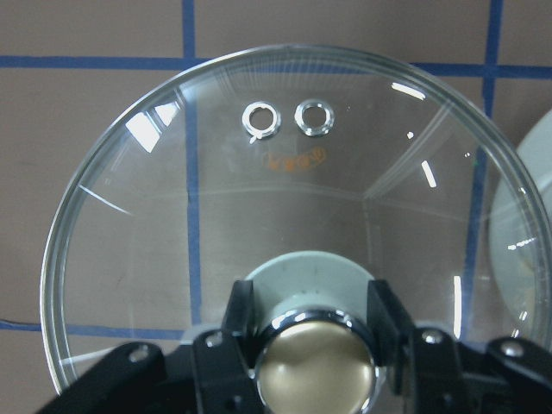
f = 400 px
- Please tell me the depth of the spot at pixel <54, 16> as seen from the camera. (Unit: cm)
- The distance from the camera to the spot at pixel <54, 16> is 32 centimeters.
- What distance is the spot at pixel <134, 317> from the camera at (cm)?
- The photo places the spot at pixel <134, 317> at a depth of 35 centimeters.
- Straight-line distance, the spot at pixel <134, 317> to the spot at pixel <290, 130> (cm)?
- The distance of the spot at pixel <134, 317> from the spot at pixel <290, 130> is about 23 centimeters.
- Can you tell how far the spot at pixel <456, 365> is from the camera (cm)?
- From the viewpoint of this photo, the spot at pixel <456, 365> is 9 centimeters away.
- Based on this photo, what's the distance between the spot at pixel <54, 16> and the spot at pixel <3, 308> (cm)?
- The spot at pixel <3, 308> lies at a distance from the spot at pixel <54, 16> of about 26 centimeters.
- Find the distance between the spot at pixel <536, 241> and the camera. (Unit: cm)
- The spot at pixel <536, 241> has a depth from the camera of 20 centimeters.
- From where the camera is, is the spot at pixel <290, 130> the more distant one compared to the spot at pixel <3, 308>?
- No
